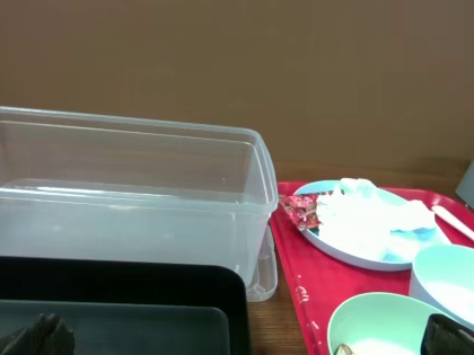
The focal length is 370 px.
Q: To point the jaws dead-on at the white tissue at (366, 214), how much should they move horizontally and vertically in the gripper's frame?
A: Shift 6.0 inches right and 5.8 inches down.
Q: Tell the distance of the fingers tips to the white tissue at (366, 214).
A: Around 16.1 inches to the white tissue at (366, 214).
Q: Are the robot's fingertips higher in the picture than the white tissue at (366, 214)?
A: No.
